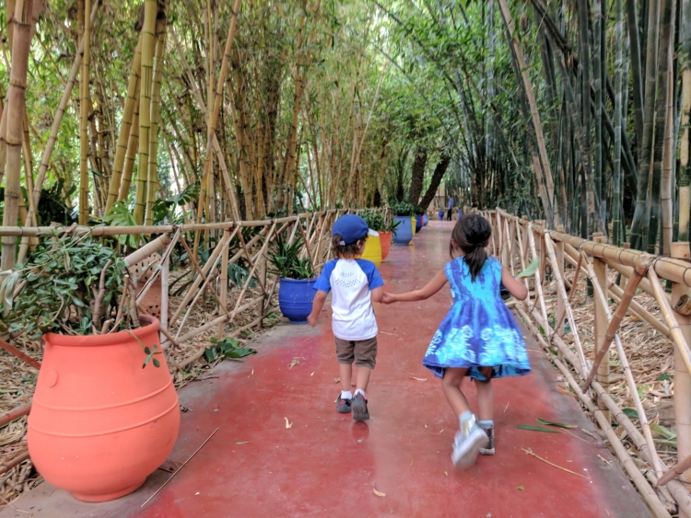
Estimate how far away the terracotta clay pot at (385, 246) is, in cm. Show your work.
Edges: (383, 231), (384, 262)
Real span ≈ 42.7 cm
Apparent span = sqrt((384 - 383)^2 + (262 - 231)^2) = 31 px
Focal length ≈ 500 px
Distance from the camera = focal length * real span / apparent span = 500 * 42.7 / 31 = 688.7 cm
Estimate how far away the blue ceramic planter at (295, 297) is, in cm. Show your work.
Edges: (297, 279), (297, 322)
Real span ≈ 29.6 cm
Apparent span = 322 - 279 = 43 px
Distance from the camera = focal length * real span / apparent span = 500 * 29.6 / 43 = 344.2 cm
